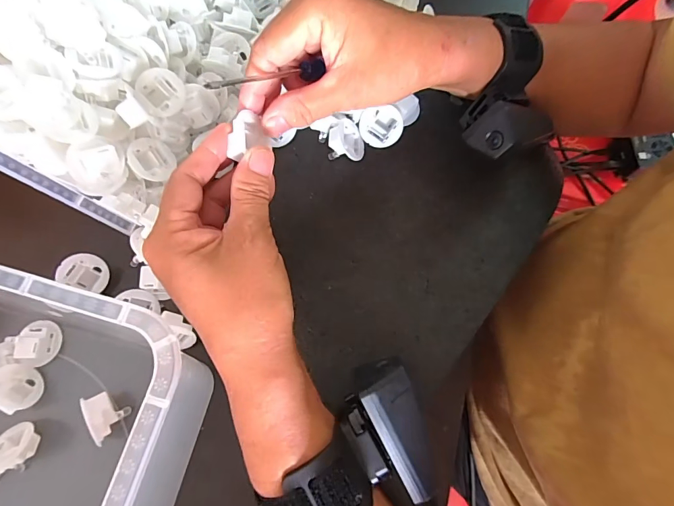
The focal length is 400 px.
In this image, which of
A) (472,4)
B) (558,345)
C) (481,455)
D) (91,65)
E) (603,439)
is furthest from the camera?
(472,4)

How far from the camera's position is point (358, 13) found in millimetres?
200

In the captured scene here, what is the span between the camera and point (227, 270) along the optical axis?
19.3cm

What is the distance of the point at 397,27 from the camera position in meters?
0.210

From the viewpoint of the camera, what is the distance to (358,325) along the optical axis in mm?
282

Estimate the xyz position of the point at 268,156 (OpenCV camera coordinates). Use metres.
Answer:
(-0.039, -0.054, 0.216)

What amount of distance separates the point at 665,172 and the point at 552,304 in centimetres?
13.0

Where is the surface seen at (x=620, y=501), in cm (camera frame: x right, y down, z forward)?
(13.4, 11.7, 19.9)

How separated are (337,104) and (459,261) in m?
0.144

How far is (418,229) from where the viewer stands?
29.8 cm

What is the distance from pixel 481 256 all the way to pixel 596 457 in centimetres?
13.3

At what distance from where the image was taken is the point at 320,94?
219mm

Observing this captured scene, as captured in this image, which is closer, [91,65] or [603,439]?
[603,439]

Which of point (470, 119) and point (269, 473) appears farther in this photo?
point (470, 119)

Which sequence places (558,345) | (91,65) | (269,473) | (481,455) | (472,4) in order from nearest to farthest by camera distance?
(269,473) → (91,65) → (558,345) → (481,455) → (472,4)

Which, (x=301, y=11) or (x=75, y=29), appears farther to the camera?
(x=75, y=29)

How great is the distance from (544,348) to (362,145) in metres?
0.206

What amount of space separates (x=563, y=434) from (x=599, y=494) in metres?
0.047

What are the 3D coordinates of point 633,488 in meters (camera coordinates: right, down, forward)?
(0.140, 0.110, 0.198)

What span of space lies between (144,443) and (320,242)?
0.183m

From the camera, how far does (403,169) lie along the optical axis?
31.1 centimetres

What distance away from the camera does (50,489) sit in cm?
27.6

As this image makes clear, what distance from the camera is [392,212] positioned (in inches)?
11.92
